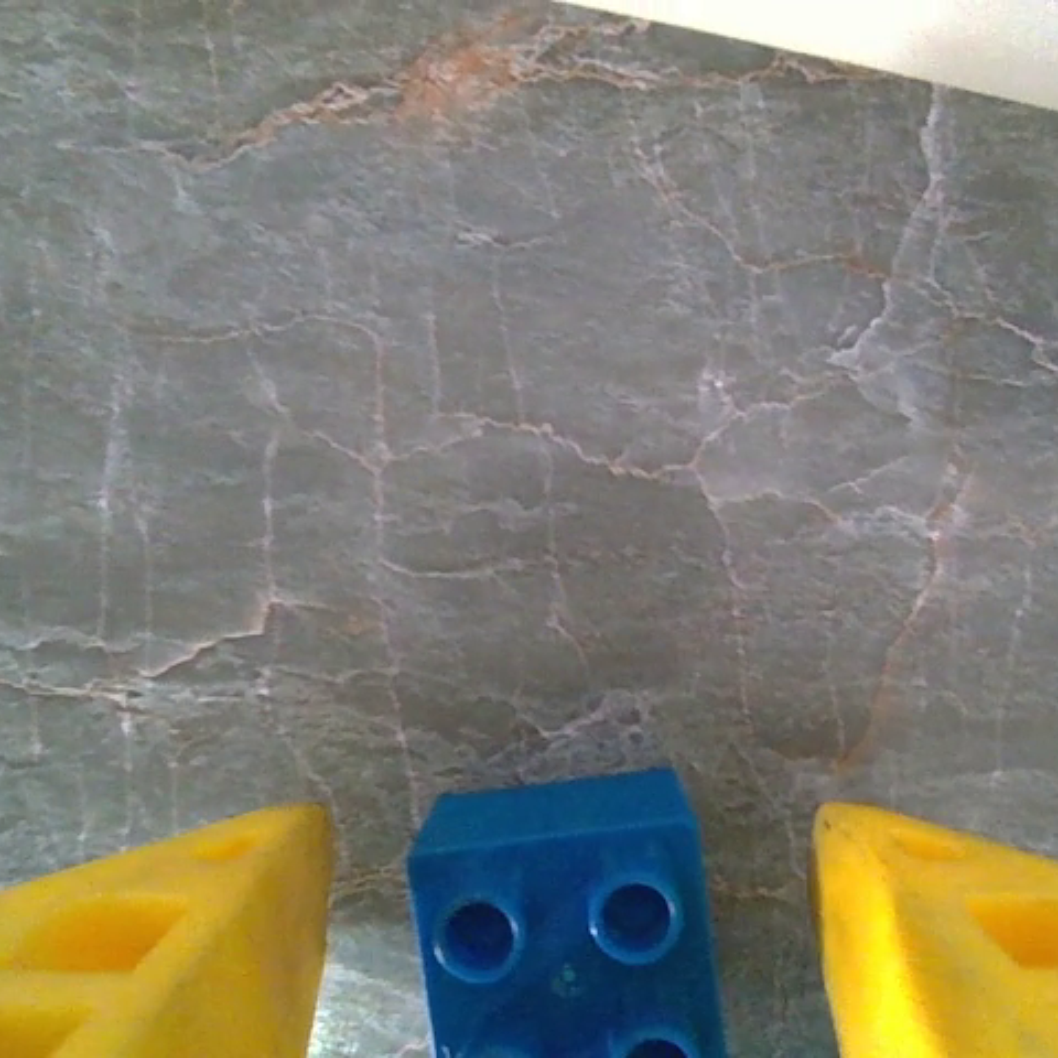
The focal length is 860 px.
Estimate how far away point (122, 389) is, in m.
0.112
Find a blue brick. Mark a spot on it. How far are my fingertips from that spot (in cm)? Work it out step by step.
Where the fingertips would meet: at (572, 845), depth ≈ 9.3 cm
Blue brick: at (567, 915), depth ≈ 8.9 cm
Forward = object depth - fingertip depth = 8.9 - 9.3 = -0.4 cm
Right of the fingertips ≈ 0.0 cm
Down from the fingertips ≈ 0.6 cm
Total distance = √(forward² + right² + down²) = √((-0.4)² + 0.0² + 0.6²) = 0.7 cm
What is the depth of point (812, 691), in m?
0.110
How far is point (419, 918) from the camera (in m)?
0.090
